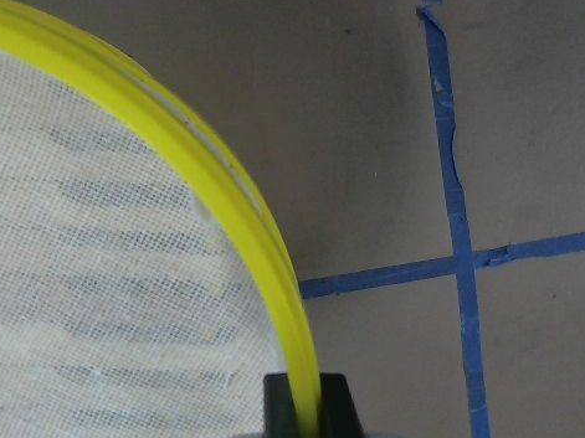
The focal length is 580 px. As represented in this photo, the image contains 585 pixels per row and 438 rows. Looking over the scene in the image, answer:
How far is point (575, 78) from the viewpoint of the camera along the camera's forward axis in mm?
298

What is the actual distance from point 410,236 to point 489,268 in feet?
0.153

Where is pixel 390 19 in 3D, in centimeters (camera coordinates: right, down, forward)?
(4.8, -9.9, 28.5)

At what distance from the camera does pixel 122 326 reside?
0.554 ft

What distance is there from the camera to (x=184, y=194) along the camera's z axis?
15.3 cm

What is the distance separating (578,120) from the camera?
0.302m

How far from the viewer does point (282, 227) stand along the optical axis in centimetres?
30.0

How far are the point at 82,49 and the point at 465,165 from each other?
0.747 feet

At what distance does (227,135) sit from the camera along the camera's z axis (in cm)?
28.9

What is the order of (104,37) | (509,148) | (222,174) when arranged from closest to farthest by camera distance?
1. (222,174)
2. (104,37)
3. (509,148)

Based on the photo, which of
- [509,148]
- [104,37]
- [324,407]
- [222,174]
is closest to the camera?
[222,174]

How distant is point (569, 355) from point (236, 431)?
0.226 metres

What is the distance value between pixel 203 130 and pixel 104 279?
0.197 feet

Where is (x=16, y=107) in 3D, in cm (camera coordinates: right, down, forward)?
(-7.1, -2.9, 14.5)

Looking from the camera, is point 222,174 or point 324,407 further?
point 324,407

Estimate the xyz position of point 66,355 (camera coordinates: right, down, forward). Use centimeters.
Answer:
(-6.8, 4.1, 17.2)

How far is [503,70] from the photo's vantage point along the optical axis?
294 mm

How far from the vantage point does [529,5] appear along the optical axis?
0.951 ft

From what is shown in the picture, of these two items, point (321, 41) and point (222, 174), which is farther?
point (321, 41)

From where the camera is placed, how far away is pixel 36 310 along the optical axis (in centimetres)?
16.7

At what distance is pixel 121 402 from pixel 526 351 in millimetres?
233

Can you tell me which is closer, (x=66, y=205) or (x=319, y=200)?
(x=66, y=205)

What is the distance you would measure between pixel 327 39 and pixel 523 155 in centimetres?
11.7
